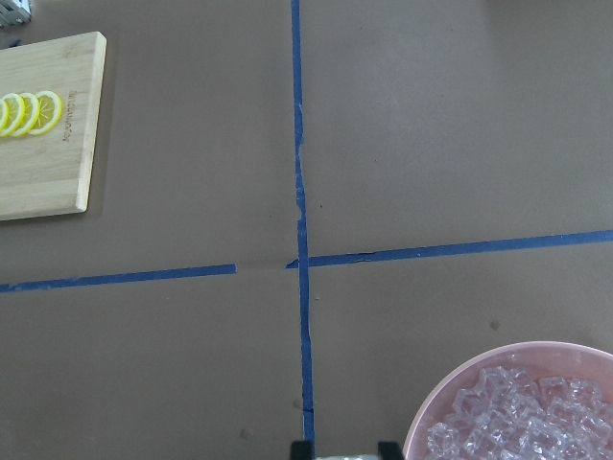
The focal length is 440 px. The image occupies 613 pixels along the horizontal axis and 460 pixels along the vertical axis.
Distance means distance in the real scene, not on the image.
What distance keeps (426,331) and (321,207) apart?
15.9 cm

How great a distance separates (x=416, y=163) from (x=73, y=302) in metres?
0.401

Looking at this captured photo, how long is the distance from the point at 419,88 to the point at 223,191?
23.9 centimetres

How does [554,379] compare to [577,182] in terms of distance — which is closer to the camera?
[554,379]

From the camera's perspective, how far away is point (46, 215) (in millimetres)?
519

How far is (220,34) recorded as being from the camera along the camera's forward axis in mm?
549

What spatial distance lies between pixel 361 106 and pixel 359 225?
0.135 m

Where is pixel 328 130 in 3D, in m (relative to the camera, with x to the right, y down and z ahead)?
(0.024, -0.108, 0.483)

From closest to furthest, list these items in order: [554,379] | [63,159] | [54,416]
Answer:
[554,379], [54,416], [63,159]

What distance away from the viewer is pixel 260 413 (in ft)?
1.377

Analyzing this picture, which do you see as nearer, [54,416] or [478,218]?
[478,218]

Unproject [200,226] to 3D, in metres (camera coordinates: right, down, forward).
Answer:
(-0.116, -0.004, 0.485)

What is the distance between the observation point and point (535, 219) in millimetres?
414

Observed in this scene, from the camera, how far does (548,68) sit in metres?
0.450

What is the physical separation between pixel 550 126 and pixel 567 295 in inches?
6.52

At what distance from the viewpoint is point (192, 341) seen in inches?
17.79

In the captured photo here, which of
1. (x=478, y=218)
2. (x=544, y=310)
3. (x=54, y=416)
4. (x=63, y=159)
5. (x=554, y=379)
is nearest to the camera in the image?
(x=554, y=379)

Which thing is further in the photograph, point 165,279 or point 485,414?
point 165,279

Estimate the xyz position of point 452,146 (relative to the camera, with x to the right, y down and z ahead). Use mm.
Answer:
(148, -85, 450)

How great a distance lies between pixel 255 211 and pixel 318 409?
8.19 inches

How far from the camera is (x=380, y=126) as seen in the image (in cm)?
47.2

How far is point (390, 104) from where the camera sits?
47.6cm

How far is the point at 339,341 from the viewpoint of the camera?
422 millimetres
